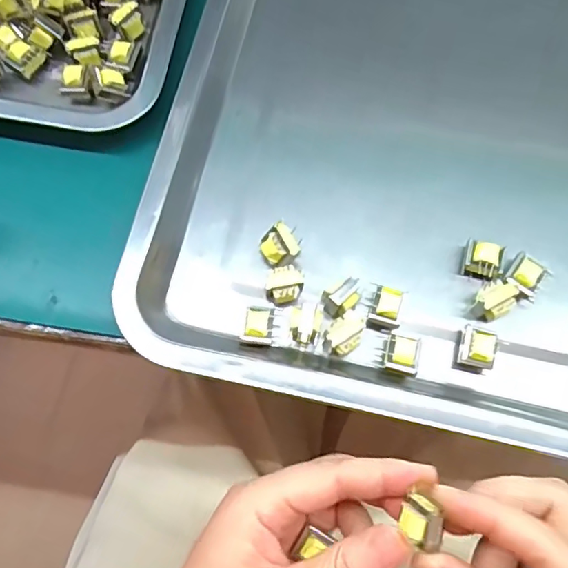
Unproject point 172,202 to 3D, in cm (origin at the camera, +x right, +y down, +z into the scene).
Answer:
(-6.0, -4.4, 28.9)

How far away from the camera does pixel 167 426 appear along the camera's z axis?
1.507 ft

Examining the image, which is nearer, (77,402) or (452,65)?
(452,65)

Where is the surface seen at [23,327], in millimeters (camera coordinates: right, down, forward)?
(-139, 23, 285)

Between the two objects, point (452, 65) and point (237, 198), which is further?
point (452, 65)

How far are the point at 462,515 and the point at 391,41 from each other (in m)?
0.282

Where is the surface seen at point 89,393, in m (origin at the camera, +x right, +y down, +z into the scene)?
(-0.369, 0.209, 1.018)

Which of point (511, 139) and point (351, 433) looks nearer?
point (511, 139)

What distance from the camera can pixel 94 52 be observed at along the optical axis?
0.315m

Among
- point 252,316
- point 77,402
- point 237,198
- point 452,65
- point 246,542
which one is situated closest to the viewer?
point 246,542

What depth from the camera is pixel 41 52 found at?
0.317 m

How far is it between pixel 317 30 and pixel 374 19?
39 mm

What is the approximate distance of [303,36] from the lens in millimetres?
342

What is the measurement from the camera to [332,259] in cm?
29.8

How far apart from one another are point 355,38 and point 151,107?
0.459 ft

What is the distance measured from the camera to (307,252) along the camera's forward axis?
0.977 feet

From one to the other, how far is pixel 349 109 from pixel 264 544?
250mm

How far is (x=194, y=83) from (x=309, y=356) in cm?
17.0

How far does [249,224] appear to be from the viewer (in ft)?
0.998

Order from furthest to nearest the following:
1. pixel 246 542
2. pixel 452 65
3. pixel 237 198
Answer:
pixel 452 65
pixel 237 198
pixel 246 542

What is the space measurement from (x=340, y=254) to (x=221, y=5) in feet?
0.554

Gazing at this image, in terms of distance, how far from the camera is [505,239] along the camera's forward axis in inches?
12.08

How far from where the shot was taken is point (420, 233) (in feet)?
1.018
